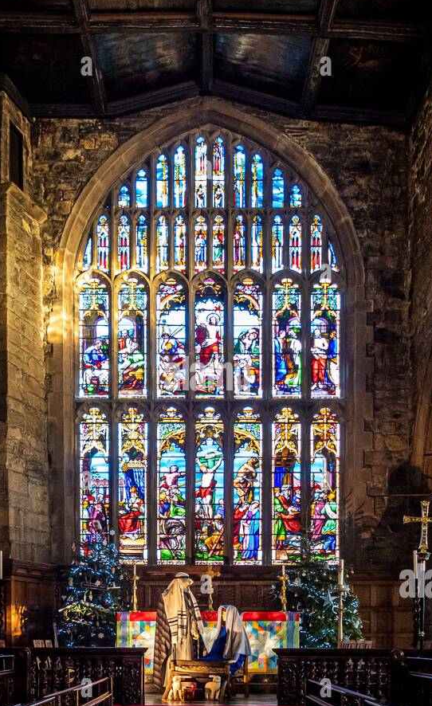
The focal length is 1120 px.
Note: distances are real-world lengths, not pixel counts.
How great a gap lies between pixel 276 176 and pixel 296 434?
419cm

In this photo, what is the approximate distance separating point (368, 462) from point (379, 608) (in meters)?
2.15

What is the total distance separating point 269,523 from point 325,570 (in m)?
1.72

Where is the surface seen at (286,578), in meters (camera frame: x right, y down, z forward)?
(0.99, 3.15, 15.51)

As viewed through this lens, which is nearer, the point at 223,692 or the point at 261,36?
the point at 223,692

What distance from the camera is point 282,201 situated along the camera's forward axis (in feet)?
59.4

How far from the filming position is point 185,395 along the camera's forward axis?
17.6 m

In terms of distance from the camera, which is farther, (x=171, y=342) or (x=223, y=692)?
(x=171, y=342)

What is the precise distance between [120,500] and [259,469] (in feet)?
7.23

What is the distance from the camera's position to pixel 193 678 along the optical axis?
12531mm

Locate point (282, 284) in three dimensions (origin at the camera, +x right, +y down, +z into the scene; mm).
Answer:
(1062, -1096, 17941)

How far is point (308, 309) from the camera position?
17.7 m

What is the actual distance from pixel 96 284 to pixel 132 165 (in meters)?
1.98

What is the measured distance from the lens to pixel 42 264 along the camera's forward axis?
1733 centimetres

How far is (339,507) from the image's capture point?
17112mm

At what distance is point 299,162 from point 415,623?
764 centimetres

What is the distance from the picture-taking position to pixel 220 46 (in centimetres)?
1675

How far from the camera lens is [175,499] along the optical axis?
17.3 m

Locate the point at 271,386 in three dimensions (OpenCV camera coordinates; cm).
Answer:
(87, 53, 1757)

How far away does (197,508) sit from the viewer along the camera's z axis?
17.2 m
